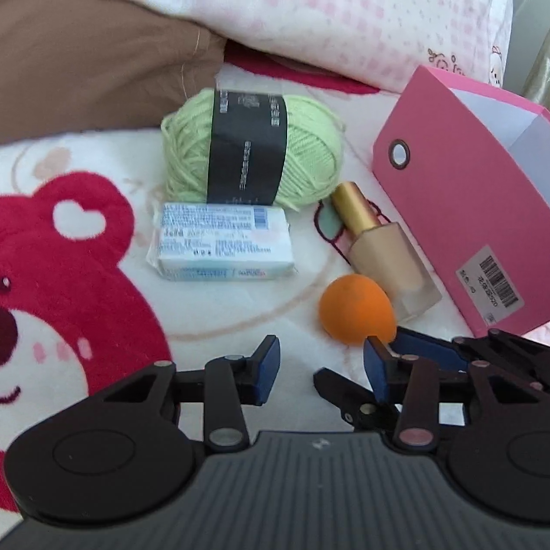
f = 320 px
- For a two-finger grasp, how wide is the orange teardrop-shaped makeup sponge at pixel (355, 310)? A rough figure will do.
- 4 cm
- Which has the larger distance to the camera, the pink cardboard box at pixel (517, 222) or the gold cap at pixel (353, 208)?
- the gold cap
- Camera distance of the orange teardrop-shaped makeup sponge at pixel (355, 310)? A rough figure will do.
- 18 cm
